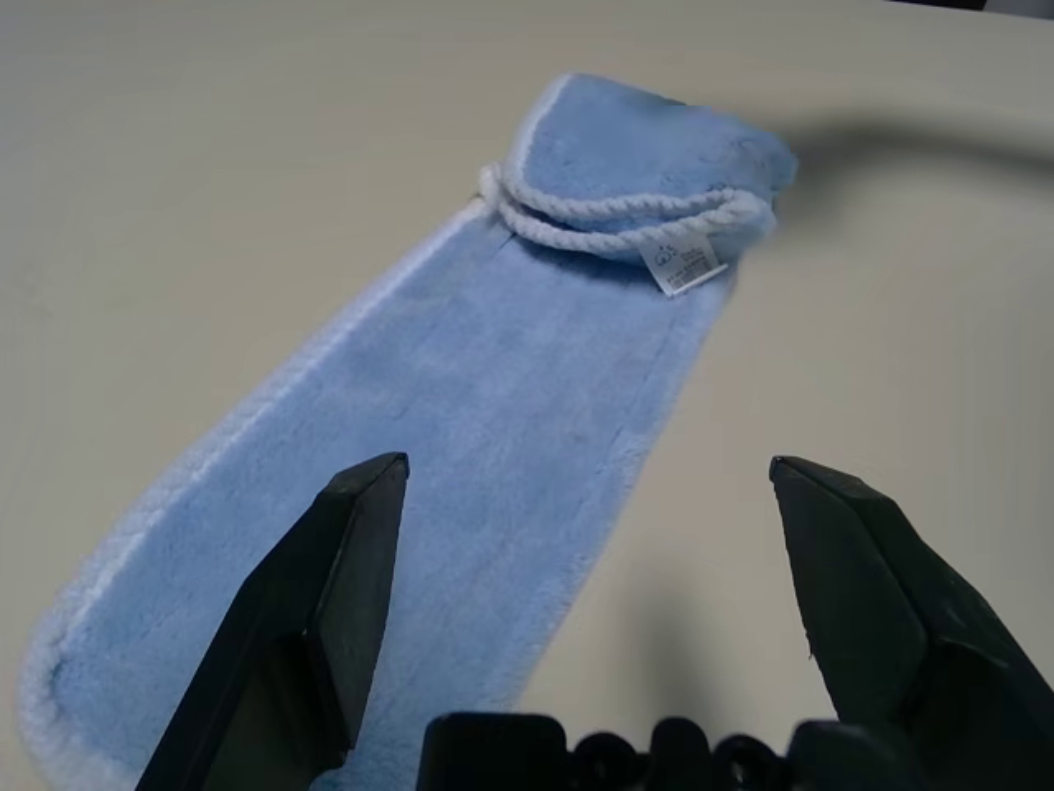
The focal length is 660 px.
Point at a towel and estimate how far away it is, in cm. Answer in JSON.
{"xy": [521, 355], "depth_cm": 20.3}
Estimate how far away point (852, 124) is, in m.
0.33
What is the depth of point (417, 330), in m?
0.21
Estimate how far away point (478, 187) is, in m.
0.27
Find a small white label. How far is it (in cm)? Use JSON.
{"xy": [682, 262], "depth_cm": 22.3}
